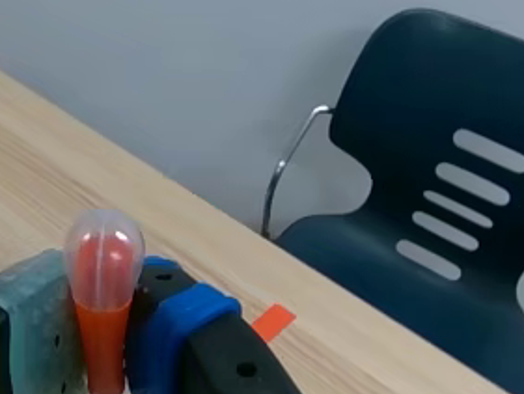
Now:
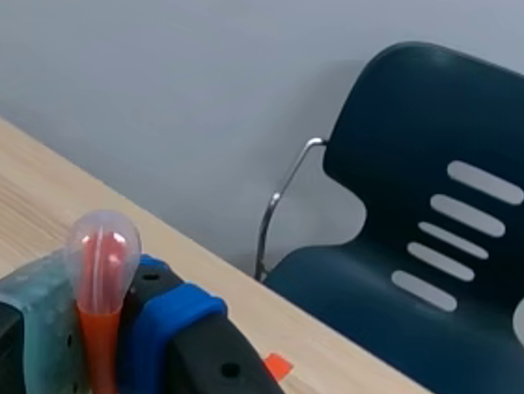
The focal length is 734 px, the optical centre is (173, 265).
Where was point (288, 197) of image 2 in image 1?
[293, 164]
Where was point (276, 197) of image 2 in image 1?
[282, 164]
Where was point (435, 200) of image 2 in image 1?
[440, 169]
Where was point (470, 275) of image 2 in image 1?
[475, 244]
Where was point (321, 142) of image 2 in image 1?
[327, 110]
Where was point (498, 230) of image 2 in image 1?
[503, 199]
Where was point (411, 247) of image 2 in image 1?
[416, 216]
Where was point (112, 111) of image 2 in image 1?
[120, 78]
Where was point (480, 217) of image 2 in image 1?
[485, 186]
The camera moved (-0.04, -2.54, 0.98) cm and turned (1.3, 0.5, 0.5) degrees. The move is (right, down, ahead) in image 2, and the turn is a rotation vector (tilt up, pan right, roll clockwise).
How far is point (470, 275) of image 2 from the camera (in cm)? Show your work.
Same point in image 1: (475, 244)
Lens distortion: small
Corrected for the turn = (475, 244) rotated by (-1.3, -0.5, -0.5) degrees = (467, 258)
Disparity in y = 258 − 275 = -17 px
Pixels from centre = 258 − 265 = -7 px
Depth = (focal length × move down − pixels from centre × move ahead) / disparity = (734 × (-2.54) − (-7) × 0.98) / (-17) = (-1864.36 − (-6.86)) / (-17) = -1857.5 / (-17) = 109.3 cm
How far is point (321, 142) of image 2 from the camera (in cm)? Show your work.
Same point in image 1: (327, 110)
Lens distortion: small
Corrected for the turn = (327, 110) rotated by (-1.3, -0.5, -0.5) degrees = (318, 126)
Disparity in y = 126 − 142 = -16 px
Pixels from centre = 126 − 265 = -139 px
Depth = (focal length × move down − pixels from centre × move ahead) / disparity = (734 × (-2.54) − (-139) × 0.98) / (-16) = (-1864.36 − (-136.22)) / (-16) = -1728.14 / (-16) = 108.0 cm
